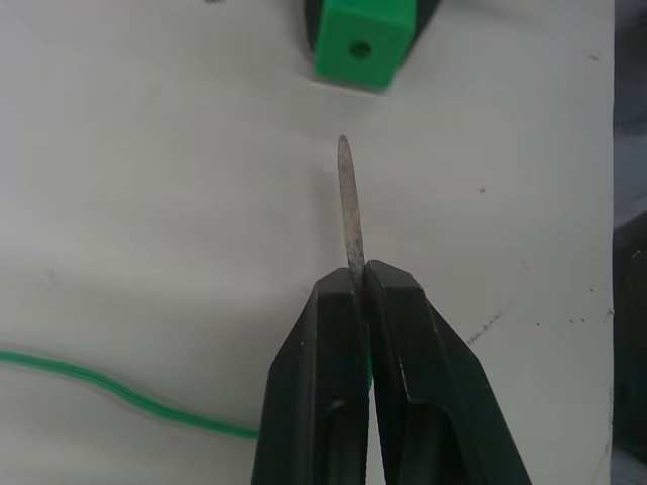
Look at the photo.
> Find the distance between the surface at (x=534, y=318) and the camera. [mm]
123 millimeters
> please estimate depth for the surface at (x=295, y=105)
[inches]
5.4 inches
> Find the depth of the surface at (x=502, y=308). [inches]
4.8 inches
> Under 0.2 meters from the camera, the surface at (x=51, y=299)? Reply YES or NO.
YES
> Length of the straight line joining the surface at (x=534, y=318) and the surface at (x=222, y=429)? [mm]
97 millimeters
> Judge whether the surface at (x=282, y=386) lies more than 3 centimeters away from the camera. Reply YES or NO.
YES
